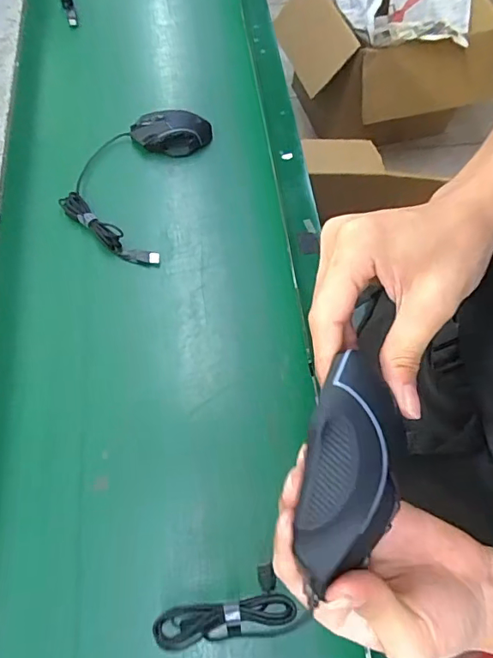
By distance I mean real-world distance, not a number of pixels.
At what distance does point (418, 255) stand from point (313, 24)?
4.788ft

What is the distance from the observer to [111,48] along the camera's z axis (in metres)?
0.791

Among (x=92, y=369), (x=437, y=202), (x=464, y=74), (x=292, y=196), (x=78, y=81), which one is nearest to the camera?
(x=437, y=202)

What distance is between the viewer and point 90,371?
0.582 metres

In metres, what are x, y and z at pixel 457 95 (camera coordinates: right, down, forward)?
(0.627, -0.698, 1.458)

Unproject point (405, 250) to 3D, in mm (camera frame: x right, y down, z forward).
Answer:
(78, -39, 243)

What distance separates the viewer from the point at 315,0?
4.662 feet

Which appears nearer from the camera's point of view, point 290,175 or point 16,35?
point 290,175

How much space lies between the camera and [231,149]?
0.783m

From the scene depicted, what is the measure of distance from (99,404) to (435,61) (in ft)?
4.581

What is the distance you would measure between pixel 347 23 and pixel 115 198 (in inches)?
42.81

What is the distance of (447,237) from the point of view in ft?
0.818

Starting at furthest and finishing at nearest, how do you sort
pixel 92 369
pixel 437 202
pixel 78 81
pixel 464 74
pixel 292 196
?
pixel 464 74 > pixel 78 81 > pixel 292 196 > pixel 92 369 > pixel 437 202

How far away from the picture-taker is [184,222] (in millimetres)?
663

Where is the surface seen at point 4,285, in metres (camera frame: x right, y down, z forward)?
(-0.323, -0.058, 0.619)

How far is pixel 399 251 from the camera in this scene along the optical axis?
24.3 cm

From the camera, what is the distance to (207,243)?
654 mm

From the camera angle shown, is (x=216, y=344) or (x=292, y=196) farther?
(x=292, y=196)

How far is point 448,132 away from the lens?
169.1 centimetres

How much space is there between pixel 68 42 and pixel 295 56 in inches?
32.70

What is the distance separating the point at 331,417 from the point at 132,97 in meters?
0.723

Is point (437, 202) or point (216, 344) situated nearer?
point (437, 202)

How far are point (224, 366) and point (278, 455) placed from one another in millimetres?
123
